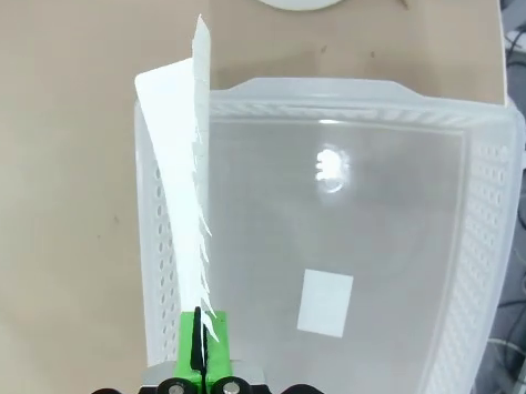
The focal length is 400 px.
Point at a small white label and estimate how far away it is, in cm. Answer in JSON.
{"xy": [326, 290], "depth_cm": 28.3}
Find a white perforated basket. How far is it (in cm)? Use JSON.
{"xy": [489, 131], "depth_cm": 18.6}
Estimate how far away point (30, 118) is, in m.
0.350
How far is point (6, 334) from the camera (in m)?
0.443
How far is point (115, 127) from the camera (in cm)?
31.8
